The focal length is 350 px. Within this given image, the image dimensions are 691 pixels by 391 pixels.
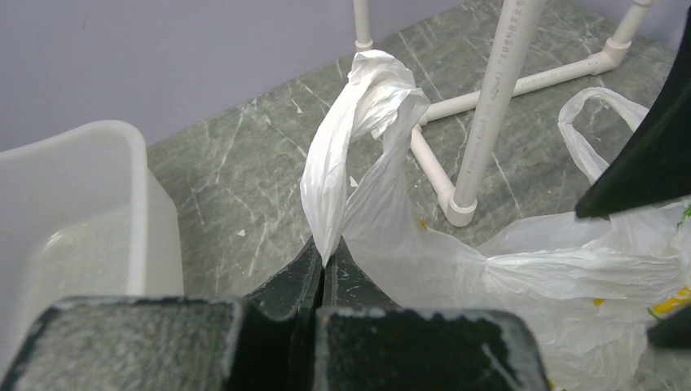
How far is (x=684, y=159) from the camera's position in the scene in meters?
0.185

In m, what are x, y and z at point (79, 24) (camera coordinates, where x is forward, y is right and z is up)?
(0.466, -0.355, 0.233)

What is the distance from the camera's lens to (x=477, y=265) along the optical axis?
201mm

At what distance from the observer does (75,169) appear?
1.563 feet

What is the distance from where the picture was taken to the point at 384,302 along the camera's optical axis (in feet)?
0.258

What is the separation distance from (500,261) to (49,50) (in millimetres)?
606

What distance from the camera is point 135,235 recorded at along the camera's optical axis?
338 millimetres

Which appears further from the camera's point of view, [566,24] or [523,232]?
[566,24]

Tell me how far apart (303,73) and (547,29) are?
480 mm

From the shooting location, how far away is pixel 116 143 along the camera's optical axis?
45.3 cm

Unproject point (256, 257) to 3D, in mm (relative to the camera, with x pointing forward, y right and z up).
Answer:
(476, -119, -81)

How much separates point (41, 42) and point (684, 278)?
703 mm

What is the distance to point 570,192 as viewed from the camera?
18.50 inches

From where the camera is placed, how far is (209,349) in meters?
0.031

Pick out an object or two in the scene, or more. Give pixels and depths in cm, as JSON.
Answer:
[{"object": "bag", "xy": [521, 278], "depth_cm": 20.5}]

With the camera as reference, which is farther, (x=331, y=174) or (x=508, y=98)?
(x=508, y=98)

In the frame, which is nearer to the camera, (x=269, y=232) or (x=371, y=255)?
(x=371, y=255)

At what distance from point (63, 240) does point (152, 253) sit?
0.929 feet
